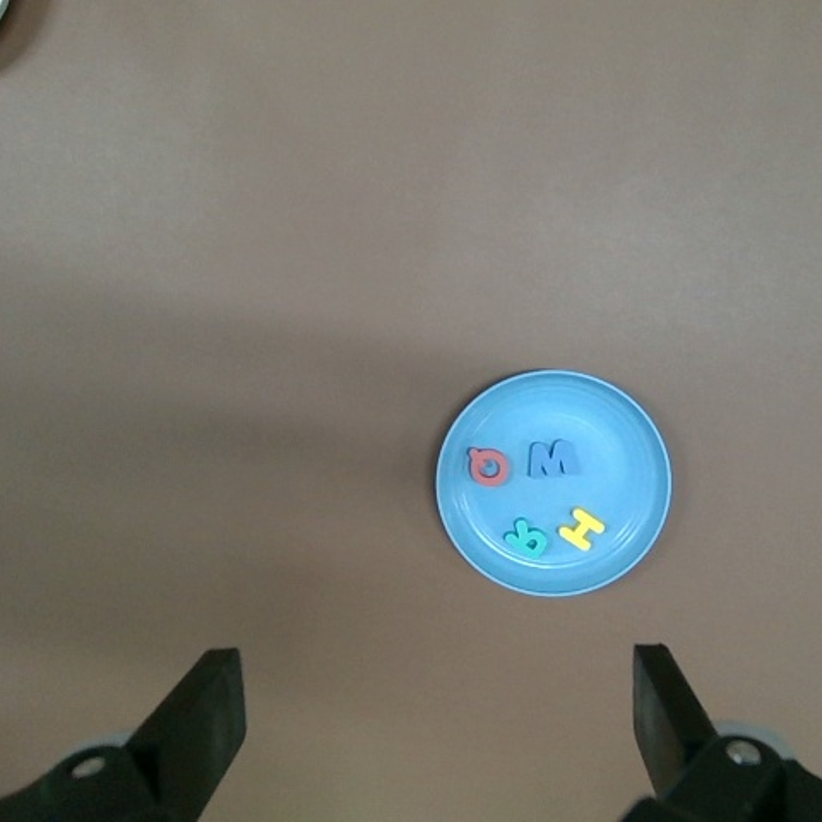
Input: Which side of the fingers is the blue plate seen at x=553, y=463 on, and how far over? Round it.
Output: 0.08 meters to the right
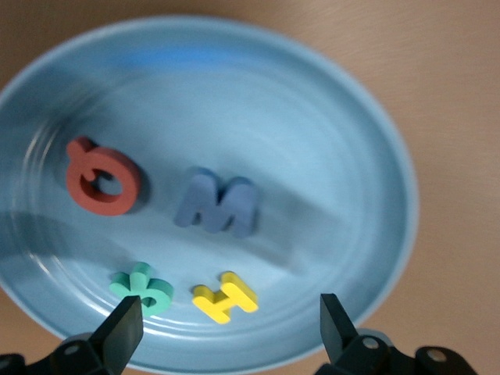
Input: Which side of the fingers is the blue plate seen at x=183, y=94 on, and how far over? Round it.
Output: 0.02 meters to the left
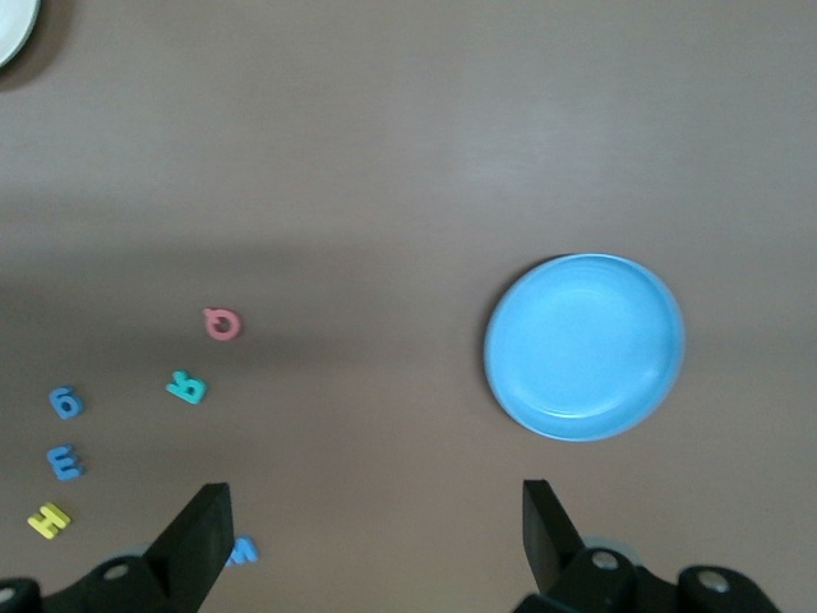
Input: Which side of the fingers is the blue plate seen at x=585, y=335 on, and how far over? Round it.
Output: 0.19 meters to the right
